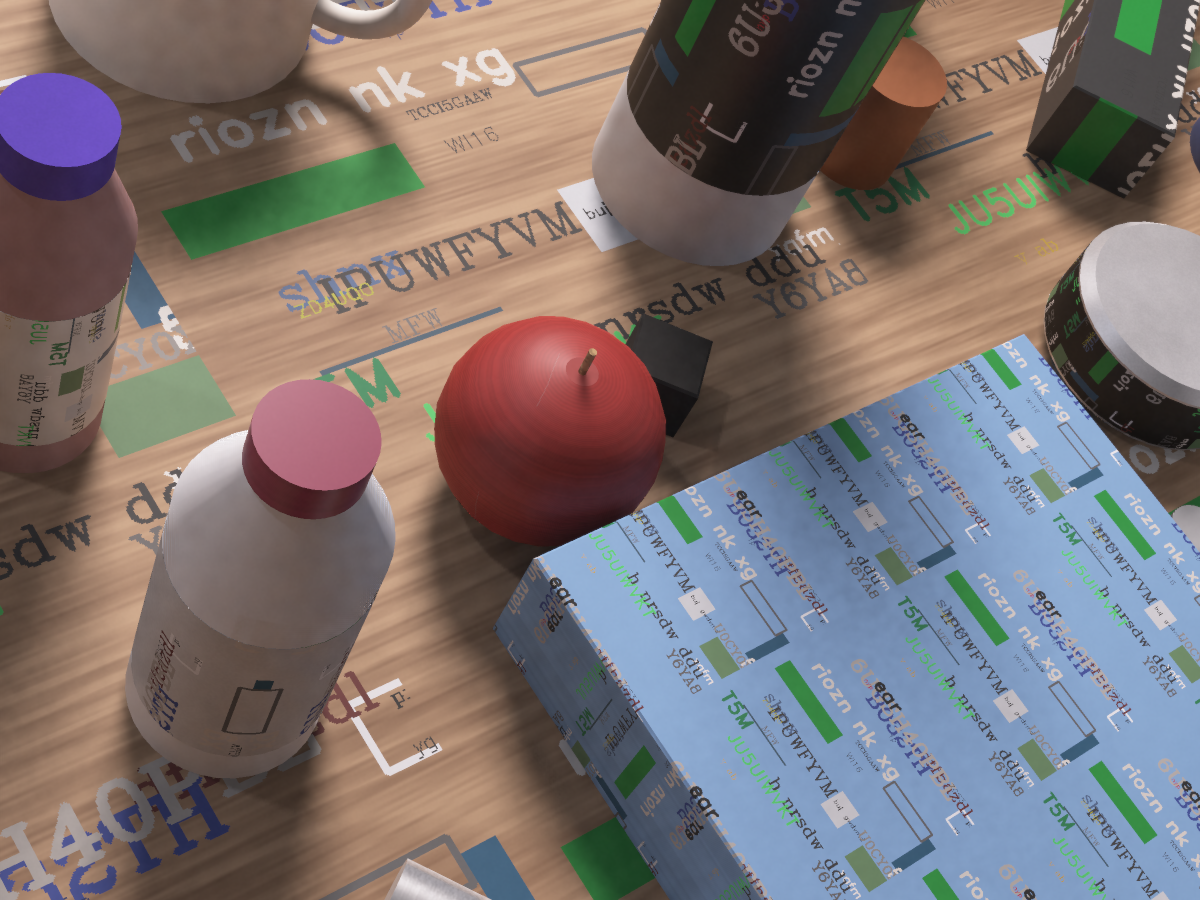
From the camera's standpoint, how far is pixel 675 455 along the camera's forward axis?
642 mm

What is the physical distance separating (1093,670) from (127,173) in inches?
13.61

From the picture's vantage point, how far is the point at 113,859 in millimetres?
512

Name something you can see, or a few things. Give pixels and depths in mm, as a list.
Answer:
- cylinder (888, 118): 706 mm

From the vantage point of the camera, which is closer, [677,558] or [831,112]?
[677,558]

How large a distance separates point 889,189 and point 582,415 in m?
0.236

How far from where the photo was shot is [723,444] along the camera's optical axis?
65.1 centimetres

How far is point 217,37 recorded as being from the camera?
2.081ft

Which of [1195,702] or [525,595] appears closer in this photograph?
[525,595]

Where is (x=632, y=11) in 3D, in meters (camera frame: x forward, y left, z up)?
(0.752, -0.013, 0.170)

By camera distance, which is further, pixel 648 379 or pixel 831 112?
pixel 831 112

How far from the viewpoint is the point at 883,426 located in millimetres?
617

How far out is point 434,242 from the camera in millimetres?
659

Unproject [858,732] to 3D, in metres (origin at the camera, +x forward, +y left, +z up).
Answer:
(0.552, -0.074, -0.080)

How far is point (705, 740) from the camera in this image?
0.535 metres

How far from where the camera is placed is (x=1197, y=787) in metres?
0.579

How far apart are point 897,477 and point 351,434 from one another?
0.222m

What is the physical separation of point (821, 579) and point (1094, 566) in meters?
0.098
